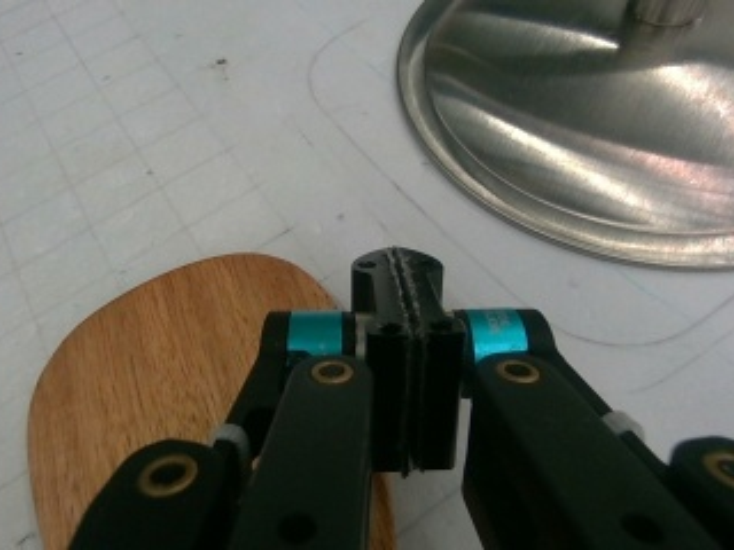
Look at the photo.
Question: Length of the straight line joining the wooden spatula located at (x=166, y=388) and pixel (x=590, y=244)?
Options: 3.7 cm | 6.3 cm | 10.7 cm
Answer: 10.7 cm

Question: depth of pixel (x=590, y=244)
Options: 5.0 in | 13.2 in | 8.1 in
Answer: 5.0 in

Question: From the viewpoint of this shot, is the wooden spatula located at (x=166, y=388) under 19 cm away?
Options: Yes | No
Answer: Yes

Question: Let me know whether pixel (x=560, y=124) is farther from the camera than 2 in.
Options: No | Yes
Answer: Yes

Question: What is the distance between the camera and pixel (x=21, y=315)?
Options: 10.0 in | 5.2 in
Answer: 5.2 in

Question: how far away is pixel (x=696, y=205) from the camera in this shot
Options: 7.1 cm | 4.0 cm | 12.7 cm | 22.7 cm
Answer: 12.7 cm

